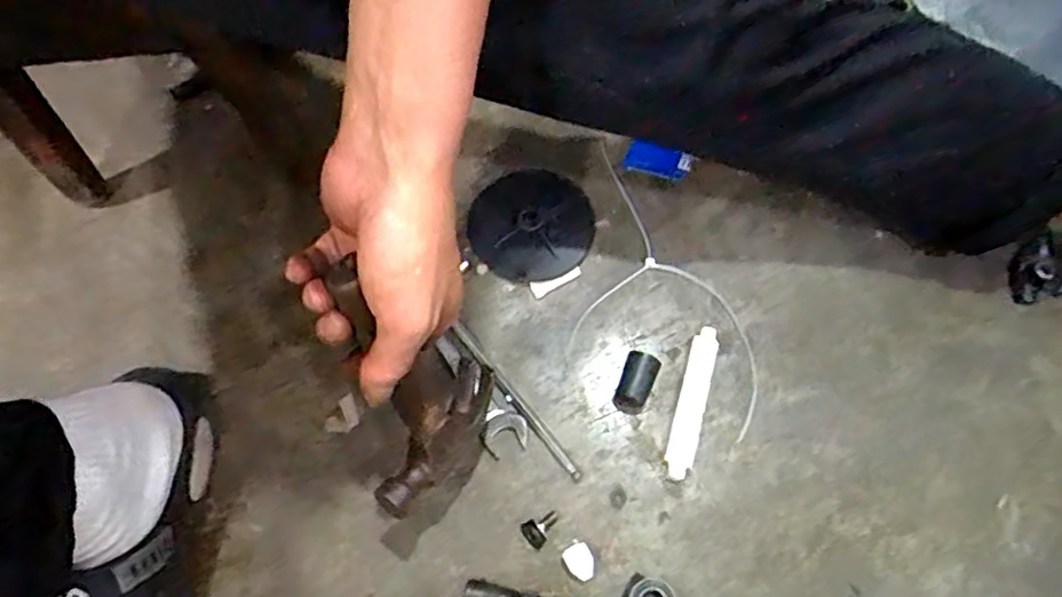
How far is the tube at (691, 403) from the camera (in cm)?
52.8
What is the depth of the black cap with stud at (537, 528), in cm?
49.6
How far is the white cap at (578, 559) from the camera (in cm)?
48.4
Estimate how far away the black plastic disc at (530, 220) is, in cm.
58.4
